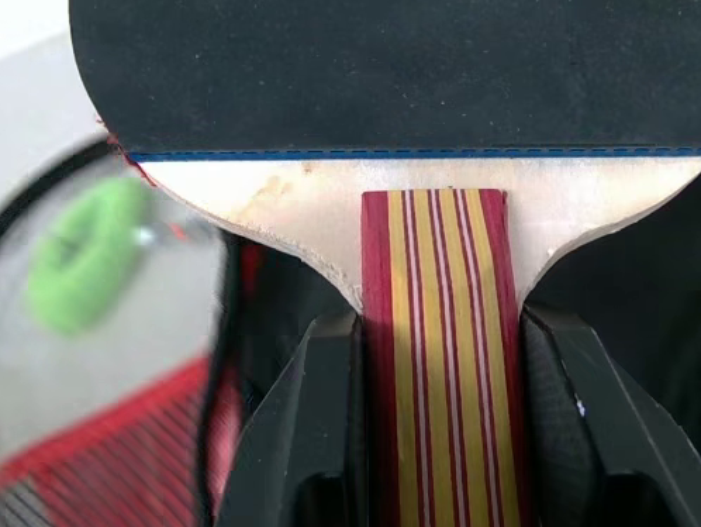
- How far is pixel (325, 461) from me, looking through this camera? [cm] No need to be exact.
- 6 centimeters.
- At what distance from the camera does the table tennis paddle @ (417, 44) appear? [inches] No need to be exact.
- 4 inches.
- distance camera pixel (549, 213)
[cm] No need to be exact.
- 10 centimeters.
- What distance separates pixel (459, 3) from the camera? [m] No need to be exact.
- 0.11 meters.
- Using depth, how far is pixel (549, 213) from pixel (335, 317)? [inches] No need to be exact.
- 2 inches.
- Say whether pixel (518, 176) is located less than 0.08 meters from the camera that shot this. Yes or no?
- No.
